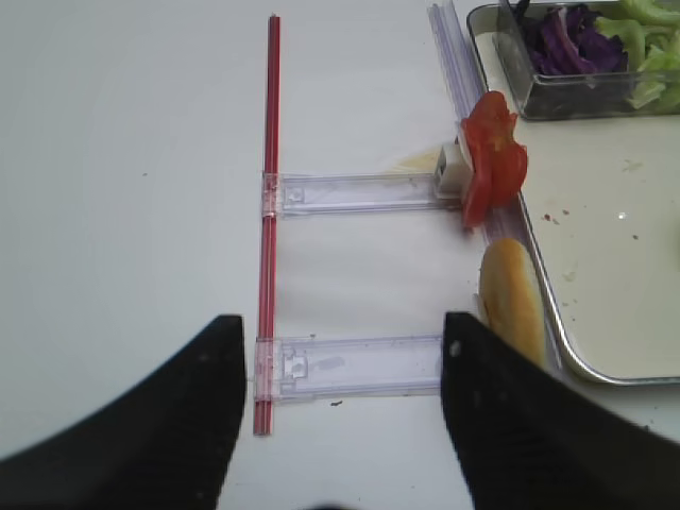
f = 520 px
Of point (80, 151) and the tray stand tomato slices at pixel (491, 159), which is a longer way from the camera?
point (80, 151)
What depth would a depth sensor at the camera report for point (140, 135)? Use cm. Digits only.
44.0
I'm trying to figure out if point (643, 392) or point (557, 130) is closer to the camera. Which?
point (643, 392)
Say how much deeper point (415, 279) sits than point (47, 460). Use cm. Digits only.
30.2
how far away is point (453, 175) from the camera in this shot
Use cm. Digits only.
37.6
